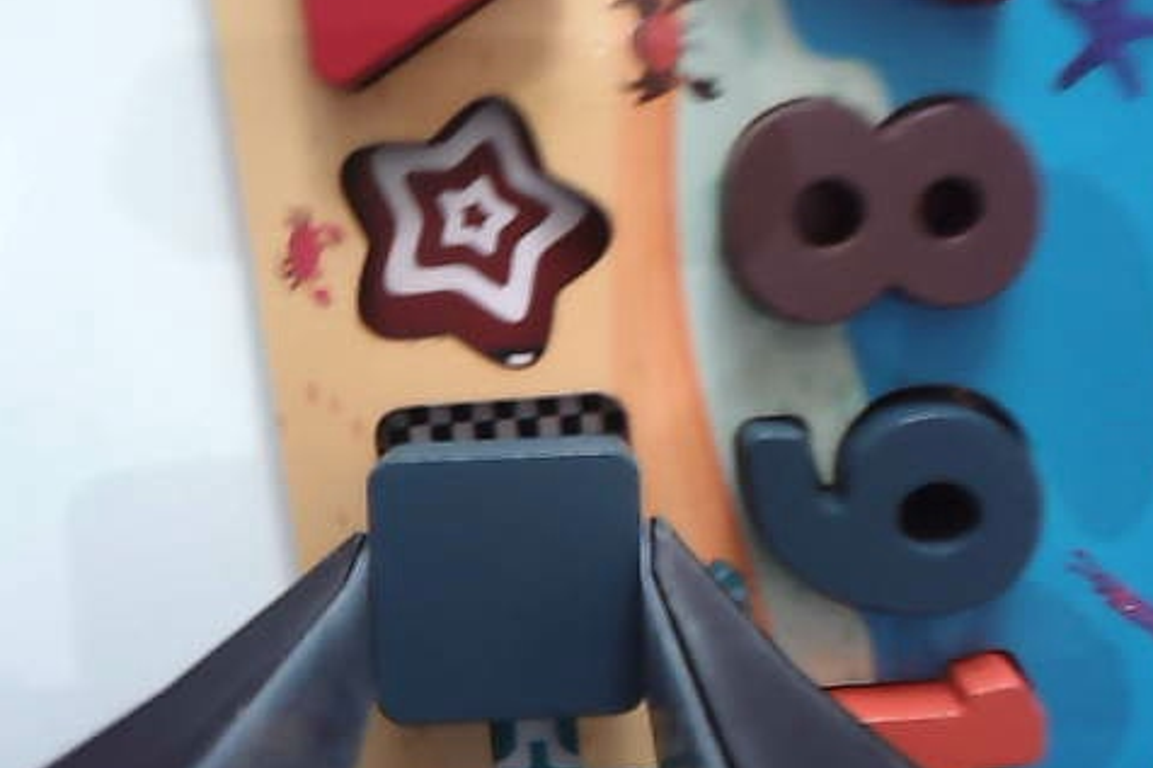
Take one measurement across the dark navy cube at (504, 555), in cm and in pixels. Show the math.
Real span ≈ 3.3 cm
Endpoints: (500, 443), (512, 718)
Span in the image = √((512 − 500)² + (718 − 443)²) = 275 px
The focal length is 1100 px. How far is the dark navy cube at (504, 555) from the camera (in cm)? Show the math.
Distance = focal length × real span / span in the image = 1100 × 3.3 / 275 = 13.2 cm
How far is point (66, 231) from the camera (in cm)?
13.8
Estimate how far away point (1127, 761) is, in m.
0.158
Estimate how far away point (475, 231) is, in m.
0.146
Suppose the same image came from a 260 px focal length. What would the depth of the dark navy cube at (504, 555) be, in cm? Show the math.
Distance = focal length × real span / span in the image = 260 × 3.3 / 275 = 3.1 cm
